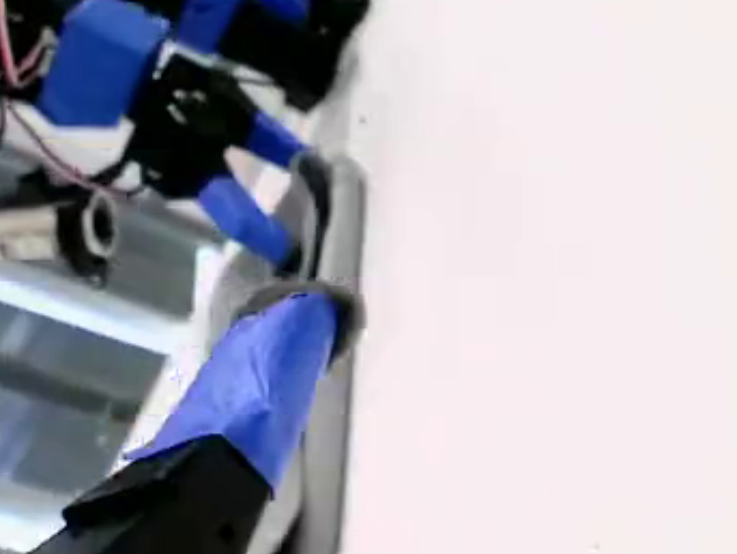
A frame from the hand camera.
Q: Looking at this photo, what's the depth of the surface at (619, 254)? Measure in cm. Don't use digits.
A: twenty-four centimetres
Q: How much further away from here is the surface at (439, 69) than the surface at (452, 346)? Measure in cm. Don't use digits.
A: twelve centimetres
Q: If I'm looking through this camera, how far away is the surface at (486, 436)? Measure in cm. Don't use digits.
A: twenty-seven centimetres
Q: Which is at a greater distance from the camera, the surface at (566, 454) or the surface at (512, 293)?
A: the surface at (512, 293)
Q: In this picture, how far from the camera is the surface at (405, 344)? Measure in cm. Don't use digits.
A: thirty-six centimetres
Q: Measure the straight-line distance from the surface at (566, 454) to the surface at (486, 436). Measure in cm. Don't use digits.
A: four centimetres
